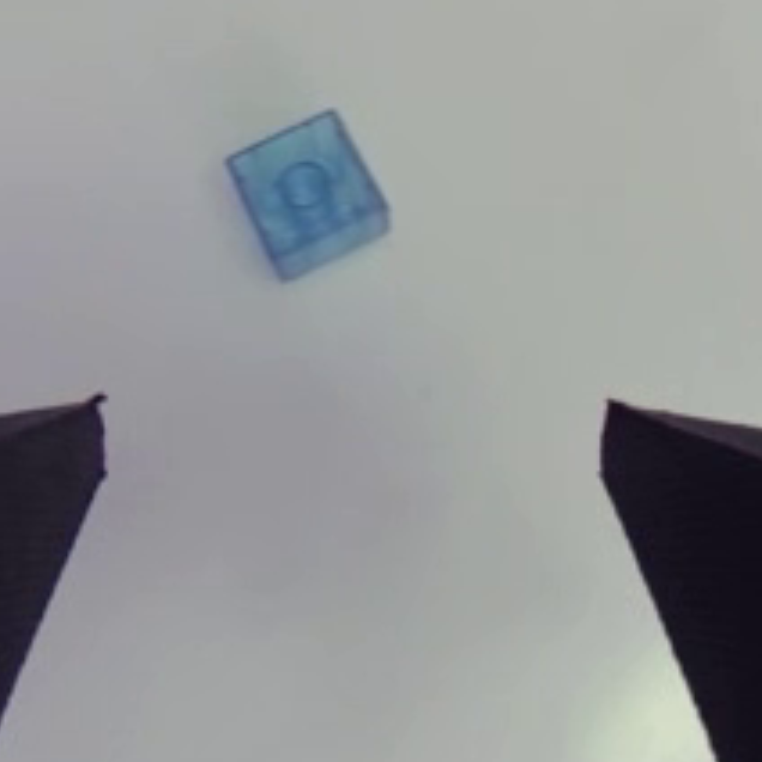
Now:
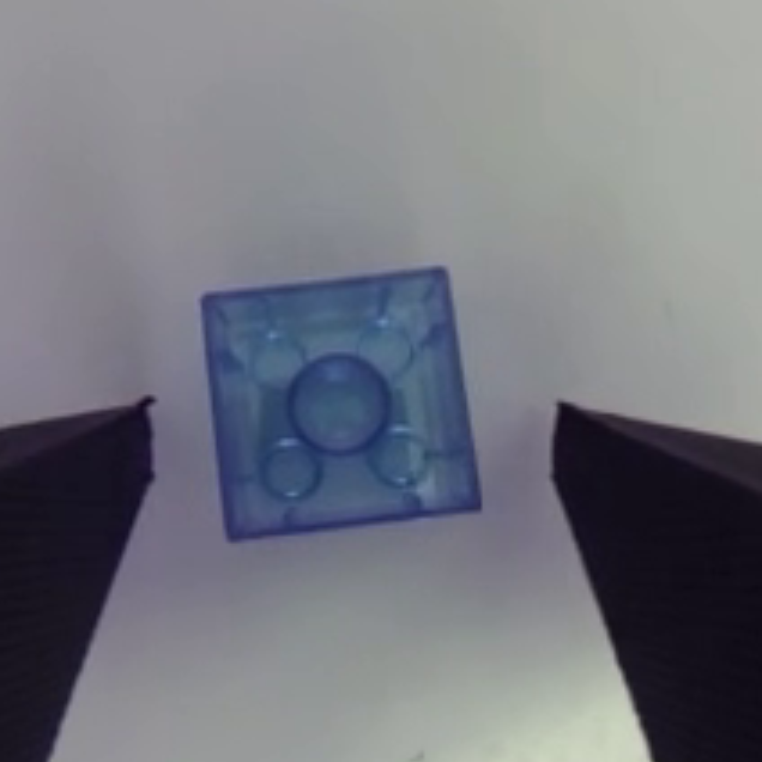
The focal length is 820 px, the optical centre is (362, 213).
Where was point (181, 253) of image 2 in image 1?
[209, 172]
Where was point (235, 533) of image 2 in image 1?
[280, 270]
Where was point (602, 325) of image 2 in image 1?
[443, 131]
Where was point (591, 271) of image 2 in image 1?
[427, 107]
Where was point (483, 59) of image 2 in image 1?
[334, 24]
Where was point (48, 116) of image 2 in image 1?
[112, 133]
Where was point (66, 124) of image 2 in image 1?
[123, 133]
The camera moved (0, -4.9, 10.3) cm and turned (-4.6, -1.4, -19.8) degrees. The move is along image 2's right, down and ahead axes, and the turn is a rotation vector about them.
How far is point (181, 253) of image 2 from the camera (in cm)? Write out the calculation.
Same point in image 1: (209, 172)
Lens distortion: small
Without the rotation = (209, 172) rotated by (4.6, 1.4, 19.8) degrees = (262, 61)
Shift in y = 61 - 253 = -192 px
Pixels from centre = 61 - 213 = -152 px
Depth = (focal length * move down - pixels from centre * move ahead) / shift = (820 * (-4.9) - (-152) * 10.3) / (-192) = (-4018 - (-1565.6)) / (-192) = -2452.4 / (-192) = 12.8 cm
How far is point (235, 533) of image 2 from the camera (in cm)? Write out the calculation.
Same point in image 1: (280, 270)
Lens distortion: too large to triangulate
Depth ~ 9.7 cm
